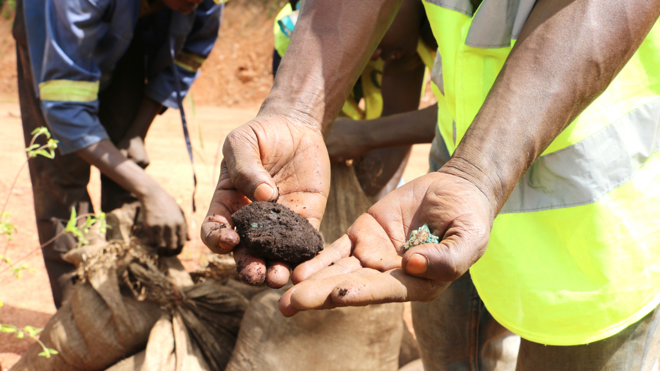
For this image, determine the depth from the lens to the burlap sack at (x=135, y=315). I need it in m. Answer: It's about 1.52 m away.
